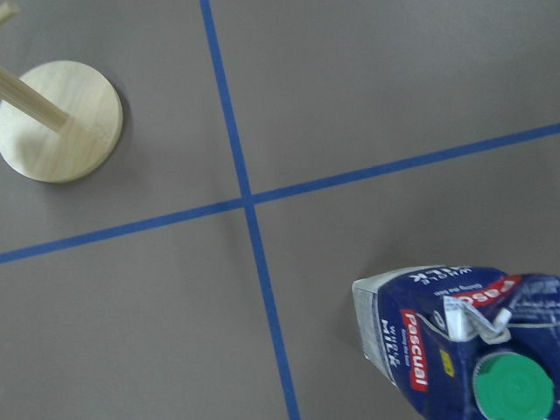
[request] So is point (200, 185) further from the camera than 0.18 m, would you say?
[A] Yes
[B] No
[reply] A
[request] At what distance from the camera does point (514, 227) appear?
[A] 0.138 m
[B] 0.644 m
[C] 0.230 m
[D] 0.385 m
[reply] D
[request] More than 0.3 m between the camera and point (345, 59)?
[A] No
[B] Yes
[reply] B
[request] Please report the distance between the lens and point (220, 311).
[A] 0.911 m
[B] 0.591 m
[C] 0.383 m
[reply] C
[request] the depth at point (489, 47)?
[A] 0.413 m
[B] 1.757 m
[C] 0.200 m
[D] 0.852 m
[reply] A
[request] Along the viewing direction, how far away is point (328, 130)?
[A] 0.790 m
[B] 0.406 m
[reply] B
